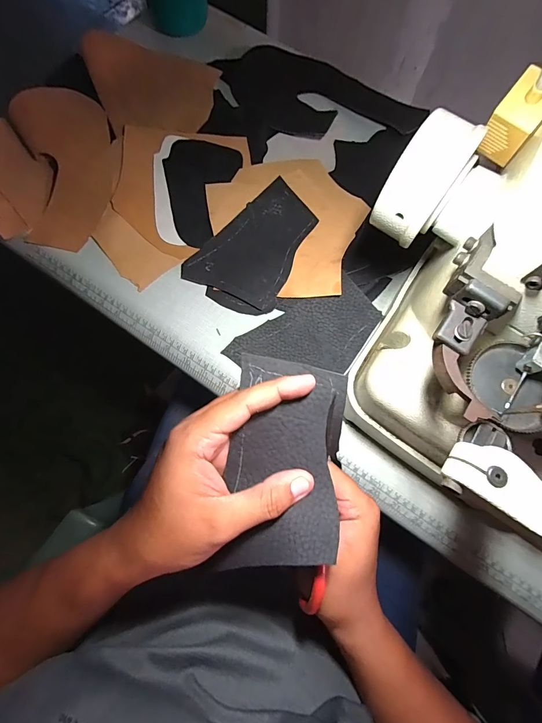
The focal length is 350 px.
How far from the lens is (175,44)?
0.561 meters

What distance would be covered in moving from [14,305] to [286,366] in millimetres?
464

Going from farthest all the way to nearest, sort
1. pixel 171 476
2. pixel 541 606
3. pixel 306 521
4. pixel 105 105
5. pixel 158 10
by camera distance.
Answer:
pixel 158 10
pixel 105 105
pixel 541 606
pixel 306 521
pixel 171 476

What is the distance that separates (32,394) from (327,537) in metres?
0.559

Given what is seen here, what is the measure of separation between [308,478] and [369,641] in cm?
15.1

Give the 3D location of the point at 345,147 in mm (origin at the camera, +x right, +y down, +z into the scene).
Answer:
(105, -301, 488)

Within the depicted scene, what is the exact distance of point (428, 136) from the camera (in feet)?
0.710

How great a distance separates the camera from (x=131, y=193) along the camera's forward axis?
0.427 meters

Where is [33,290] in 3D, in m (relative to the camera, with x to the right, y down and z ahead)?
(-0.357, -0.107, 0.521)

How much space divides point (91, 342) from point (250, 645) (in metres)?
0.556

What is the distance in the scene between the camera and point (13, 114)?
0.452 metres

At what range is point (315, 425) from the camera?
0.825ft

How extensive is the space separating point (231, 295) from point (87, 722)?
0.363 meters

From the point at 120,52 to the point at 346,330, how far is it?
487mm

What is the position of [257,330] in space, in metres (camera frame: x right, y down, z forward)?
(-0.015, -0.036, 0.399)

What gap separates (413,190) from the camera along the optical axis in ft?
0.745

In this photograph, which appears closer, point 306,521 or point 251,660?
point 306,521

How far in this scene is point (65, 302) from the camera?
578 mm

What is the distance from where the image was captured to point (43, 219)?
0.439m

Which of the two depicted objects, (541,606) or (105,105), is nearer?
(541,606)

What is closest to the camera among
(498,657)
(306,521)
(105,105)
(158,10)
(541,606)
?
(306,521)

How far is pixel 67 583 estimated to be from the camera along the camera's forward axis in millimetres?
241

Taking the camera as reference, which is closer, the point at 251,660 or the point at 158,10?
the point at 251,660
